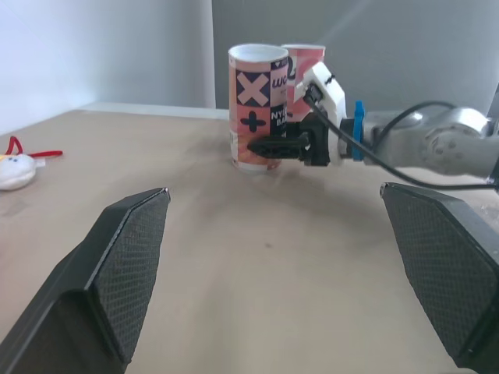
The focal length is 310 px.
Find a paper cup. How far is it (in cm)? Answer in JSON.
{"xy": [257, 65], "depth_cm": 32.4}
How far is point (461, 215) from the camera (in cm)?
6.9
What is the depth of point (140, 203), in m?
0.080
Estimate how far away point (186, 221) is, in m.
0.298
